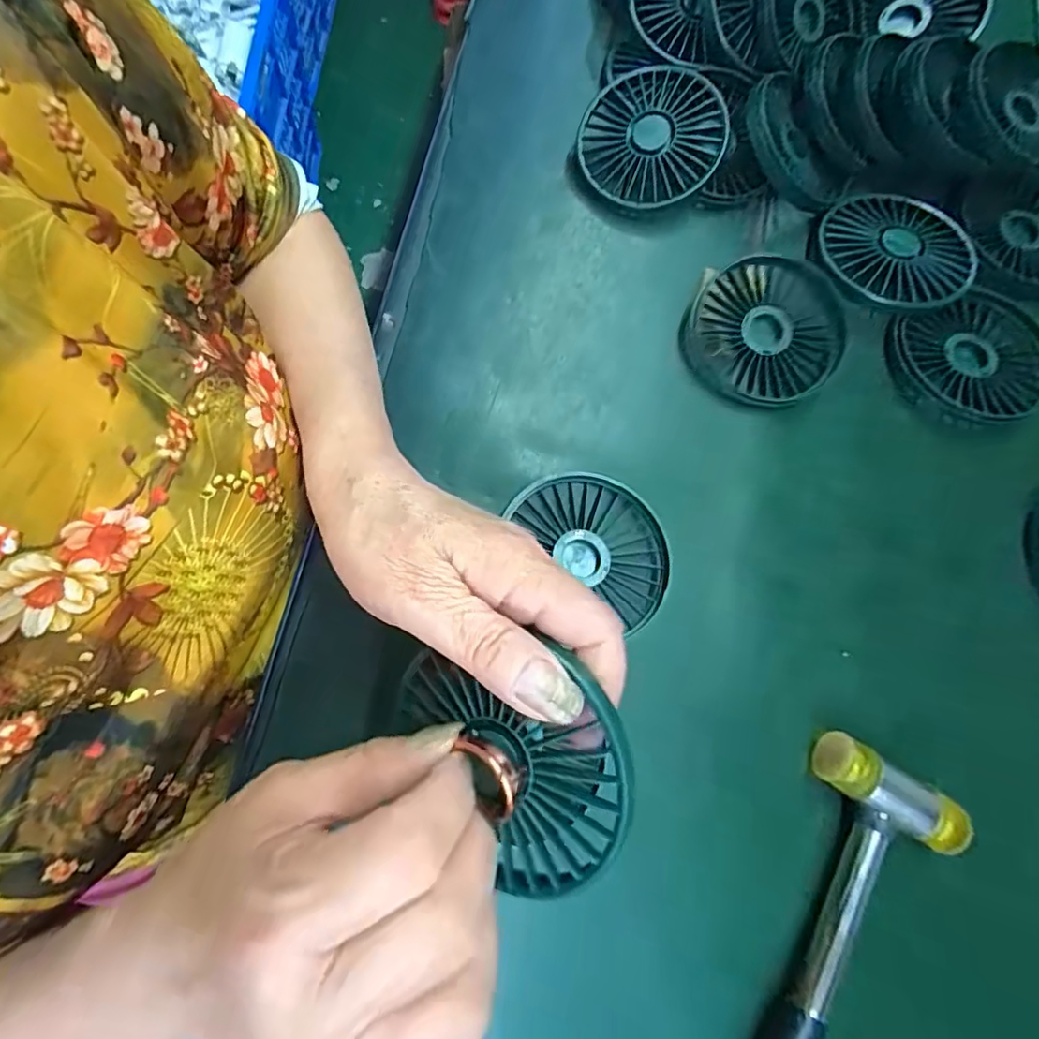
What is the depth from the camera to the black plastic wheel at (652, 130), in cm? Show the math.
Edge pixels: (575, 137), (730, 137)
True span across the view: about 10.0 cm
Span in the image = 730 - 575 = 155 px
Focal length: about 560 px
Distance from the camera = focal length * true span / span in the image = 560 * 10.0 / 155 = 36.1 cm
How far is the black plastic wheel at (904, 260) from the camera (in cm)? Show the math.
Edge pixels: (809, 252), (976, 252)
True span across the view: about 10.3 cm
Span in the image = 976 - 809 = 167 px
Distance from the camera = focal length * true span / span in the image = 560 * 10.3 / 167 = 34.5 cm
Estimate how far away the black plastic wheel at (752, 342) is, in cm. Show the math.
Edge pixels: (678, 333), (846, 333)
True span across the view: about 9.9 cm
Span in the image = 846 - 678 = 168 px
Distance from the camera = focal length * true span / span in the image = 560 * 9.9 / 168 = 33.0 cm
